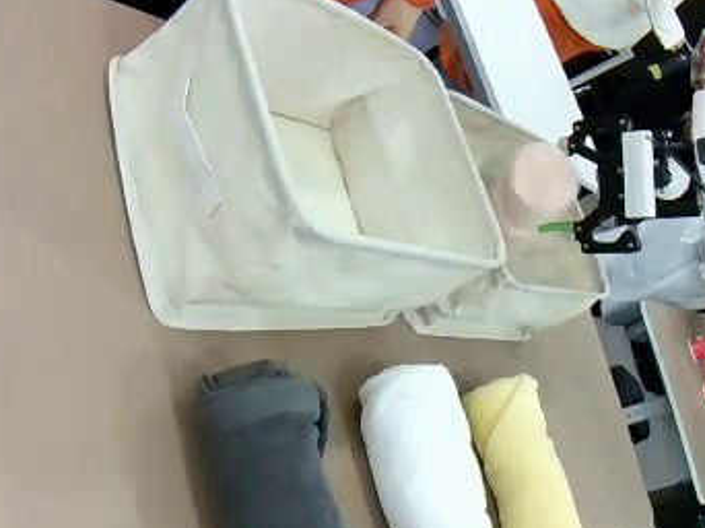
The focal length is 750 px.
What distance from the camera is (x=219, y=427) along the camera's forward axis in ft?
1.43

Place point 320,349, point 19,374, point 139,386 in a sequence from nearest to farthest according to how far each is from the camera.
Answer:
point 19,374 → point 139,386 → point 320,349

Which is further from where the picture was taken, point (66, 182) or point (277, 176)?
point (66, 182)

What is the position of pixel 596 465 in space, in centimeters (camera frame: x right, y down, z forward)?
(33.5, 27.2, 96.0)

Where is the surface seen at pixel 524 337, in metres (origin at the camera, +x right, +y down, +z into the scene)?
(0.213, 0.089, 0.906)

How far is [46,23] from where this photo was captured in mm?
507

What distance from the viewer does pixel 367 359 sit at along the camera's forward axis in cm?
65.1

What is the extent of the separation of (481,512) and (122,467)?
0.29 m

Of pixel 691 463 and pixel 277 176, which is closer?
pixel 277 176

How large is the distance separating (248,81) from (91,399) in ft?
0.69

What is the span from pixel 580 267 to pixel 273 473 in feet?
1.91

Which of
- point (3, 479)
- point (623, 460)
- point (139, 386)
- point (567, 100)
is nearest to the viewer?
point (3, 479)

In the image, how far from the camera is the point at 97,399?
16.58 inches

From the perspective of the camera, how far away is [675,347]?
2.04 metres

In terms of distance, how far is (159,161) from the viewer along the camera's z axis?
492 mm

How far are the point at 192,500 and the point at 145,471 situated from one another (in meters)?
0.04

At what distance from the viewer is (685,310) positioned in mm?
2227

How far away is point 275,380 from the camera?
0.45m

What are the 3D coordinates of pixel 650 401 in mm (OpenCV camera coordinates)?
(906, 404, 2120)

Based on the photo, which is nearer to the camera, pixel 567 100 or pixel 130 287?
pixel 130 287

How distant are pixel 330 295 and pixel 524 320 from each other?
36.3cm

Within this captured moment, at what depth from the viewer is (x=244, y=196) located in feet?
1.45

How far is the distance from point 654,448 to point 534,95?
1.25m
